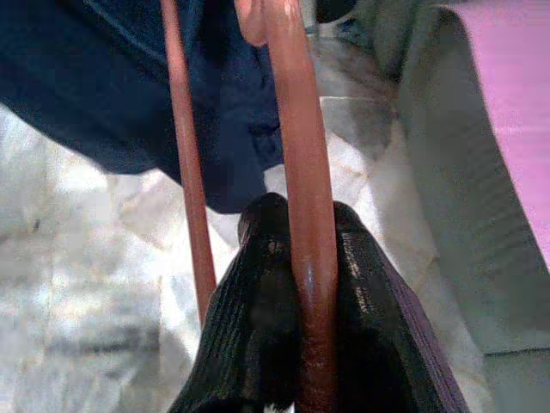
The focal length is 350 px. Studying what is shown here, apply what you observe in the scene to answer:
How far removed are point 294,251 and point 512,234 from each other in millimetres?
522

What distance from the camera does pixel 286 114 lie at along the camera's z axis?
69 mm

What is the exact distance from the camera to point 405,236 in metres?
0.853

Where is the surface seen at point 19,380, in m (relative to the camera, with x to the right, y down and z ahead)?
(-0.532, 0.366, 0.733)

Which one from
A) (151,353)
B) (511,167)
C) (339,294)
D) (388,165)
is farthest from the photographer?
(388,165)

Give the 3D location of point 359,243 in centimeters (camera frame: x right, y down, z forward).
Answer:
(1.7, 0.8, 6.9)

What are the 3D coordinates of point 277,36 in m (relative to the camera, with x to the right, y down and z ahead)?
(0.001, -0.035, 0.072)

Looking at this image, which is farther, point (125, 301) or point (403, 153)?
point (403, 153)

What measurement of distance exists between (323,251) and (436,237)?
0.815 meters

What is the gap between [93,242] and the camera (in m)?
0.871

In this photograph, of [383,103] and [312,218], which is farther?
[383,103]

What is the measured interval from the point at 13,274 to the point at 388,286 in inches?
40.34

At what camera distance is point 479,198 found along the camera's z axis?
539mm

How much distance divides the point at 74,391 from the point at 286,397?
2.815 ft

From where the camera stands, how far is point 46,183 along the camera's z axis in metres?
0.956

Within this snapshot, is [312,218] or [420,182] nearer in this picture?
[312,218]

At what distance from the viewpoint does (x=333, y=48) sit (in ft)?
3.860

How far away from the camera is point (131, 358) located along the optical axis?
0.743 meters

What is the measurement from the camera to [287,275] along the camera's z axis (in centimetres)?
6.3

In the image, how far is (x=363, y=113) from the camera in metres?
1.031

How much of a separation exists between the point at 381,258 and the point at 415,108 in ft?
2.517

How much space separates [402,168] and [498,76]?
436mm

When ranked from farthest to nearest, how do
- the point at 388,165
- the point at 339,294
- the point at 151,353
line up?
the point at 388,165
the point at 151,353
the point at 339,294
